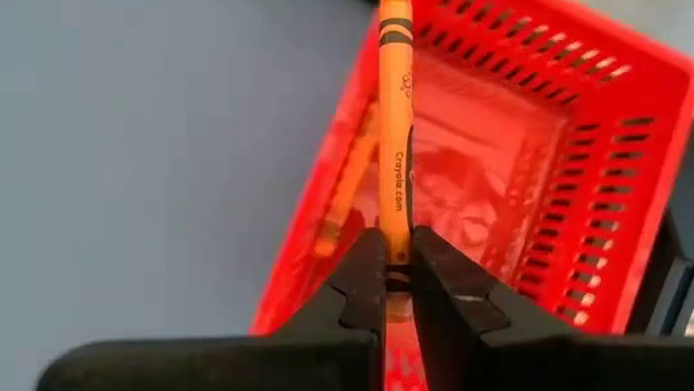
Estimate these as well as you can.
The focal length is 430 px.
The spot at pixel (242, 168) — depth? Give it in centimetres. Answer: Roughly 18.1 centimeters from the viewpoint.
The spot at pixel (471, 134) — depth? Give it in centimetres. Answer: Roughly 19.1 centimeters from the viewpoint.
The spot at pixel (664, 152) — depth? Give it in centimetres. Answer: Roughly 14.5 centimeters from the viewpoint.
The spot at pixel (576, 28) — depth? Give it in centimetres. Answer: Roughly 14.6 centimeters from the viewpoint.
